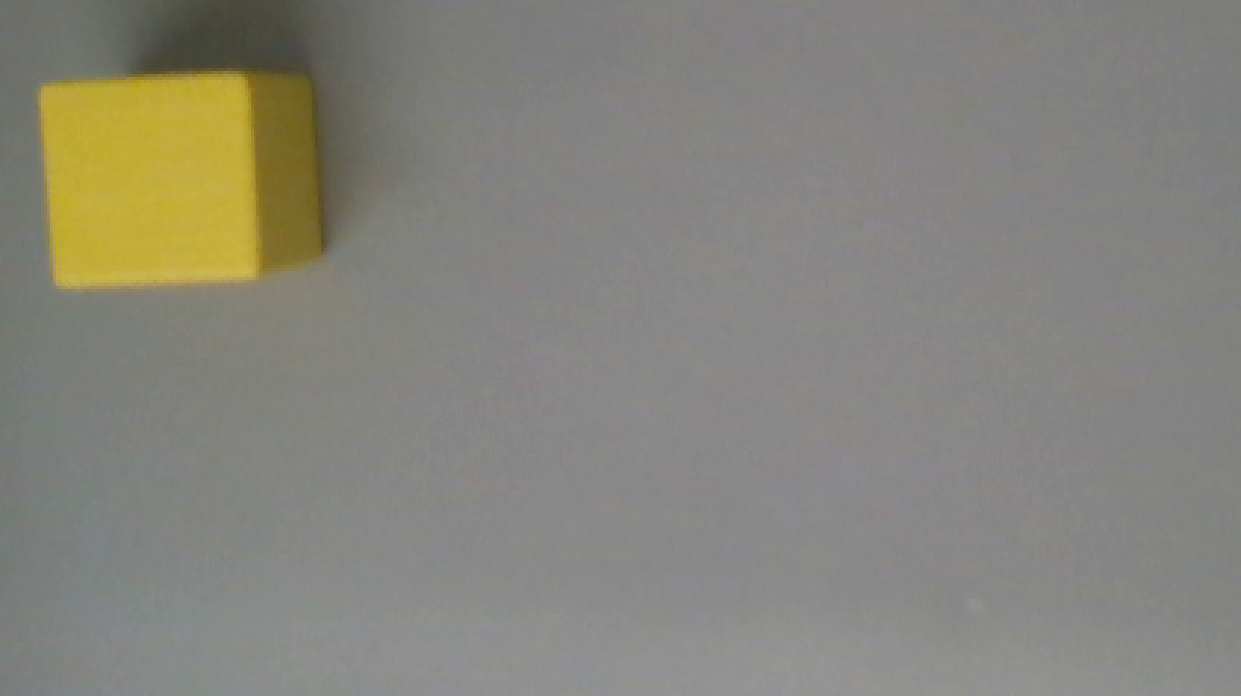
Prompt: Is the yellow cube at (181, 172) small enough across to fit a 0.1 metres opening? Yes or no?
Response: Yes.

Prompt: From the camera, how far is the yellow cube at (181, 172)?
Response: Approximately 0.379 metres.

